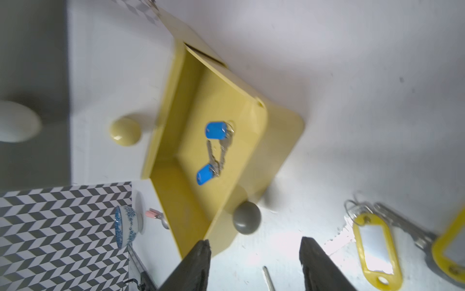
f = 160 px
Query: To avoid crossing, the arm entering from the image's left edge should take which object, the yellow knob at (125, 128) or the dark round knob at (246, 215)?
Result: the yellow knob
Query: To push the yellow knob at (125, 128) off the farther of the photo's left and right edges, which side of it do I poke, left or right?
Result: left
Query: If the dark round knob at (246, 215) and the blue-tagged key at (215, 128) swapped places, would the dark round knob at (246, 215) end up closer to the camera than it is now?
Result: no
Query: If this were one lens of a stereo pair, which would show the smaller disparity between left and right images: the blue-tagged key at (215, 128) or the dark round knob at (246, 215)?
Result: the blue-tagged key
